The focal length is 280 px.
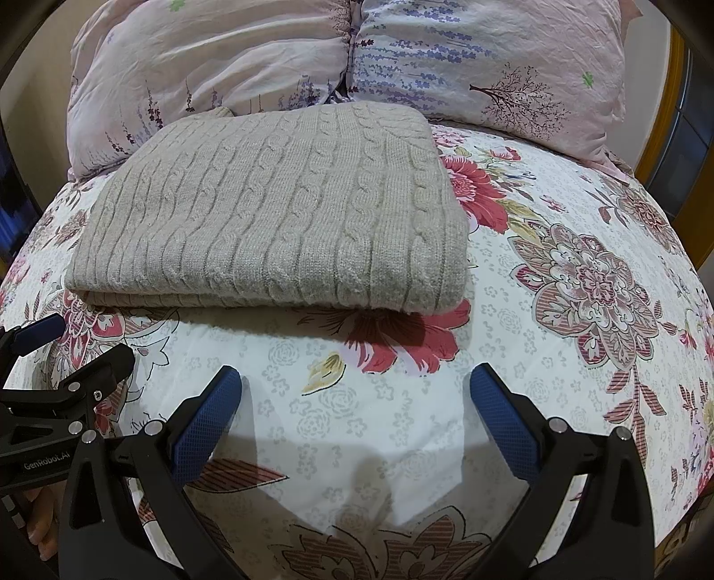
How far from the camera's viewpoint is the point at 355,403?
104 millimetres

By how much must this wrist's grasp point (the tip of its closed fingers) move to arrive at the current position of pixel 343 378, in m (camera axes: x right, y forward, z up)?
(-0.006, -0.019, -0.001)

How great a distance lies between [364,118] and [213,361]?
0.597 ft

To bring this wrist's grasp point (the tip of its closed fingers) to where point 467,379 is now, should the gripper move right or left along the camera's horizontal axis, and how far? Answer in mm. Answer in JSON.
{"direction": "right", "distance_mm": 48}

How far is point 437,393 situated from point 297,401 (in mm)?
58

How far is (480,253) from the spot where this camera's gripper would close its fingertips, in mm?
100

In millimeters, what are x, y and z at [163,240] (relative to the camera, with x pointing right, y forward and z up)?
(-93, 108, 24)

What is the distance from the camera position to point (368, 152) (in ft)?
0.472

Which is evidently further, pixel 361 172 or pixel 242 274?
pixel 361 172

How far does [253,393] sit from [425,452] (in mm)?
75

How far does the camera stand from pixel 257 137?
14.8 cm

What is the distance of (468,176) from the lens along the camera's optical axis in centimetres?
21.6

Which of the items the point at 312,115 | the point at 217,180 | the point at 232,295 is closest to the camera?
the point at 232,295

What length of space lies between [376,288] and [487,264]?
9.2 cm

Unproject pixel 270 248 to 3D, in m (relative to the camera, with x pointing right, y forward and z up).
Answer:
(-0.033, 0.100, 0.015)

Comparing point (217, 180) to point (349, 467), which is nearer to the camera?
point (349, 467)

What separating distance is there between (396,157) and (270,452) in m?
0.157

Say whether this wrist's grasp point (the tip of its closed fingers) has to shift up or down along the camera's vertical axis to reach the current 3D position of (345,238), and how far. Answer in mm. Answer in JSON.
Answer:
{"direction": "up", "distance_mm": 55}

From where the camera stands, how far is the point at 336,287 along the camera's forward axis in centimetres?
9.7

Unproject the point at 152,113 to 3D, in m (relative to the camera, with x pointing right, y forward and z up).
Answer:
(-0.265, 0.227, 0.230)

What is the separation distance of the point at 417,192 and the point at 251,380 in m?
0.111

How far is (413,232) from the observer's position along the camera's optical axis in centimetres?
9.9

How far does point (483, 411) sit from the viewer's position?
91 mm

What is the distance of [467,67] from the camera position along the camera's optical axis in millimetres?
223

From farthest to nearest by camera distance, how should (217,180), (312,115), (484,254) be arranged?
(312,115) → (484,254) → (217,180)

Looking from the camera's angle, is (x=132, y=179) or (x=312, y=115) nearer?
(x=132, y=179)

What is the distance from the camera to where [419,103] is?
27.4 cm
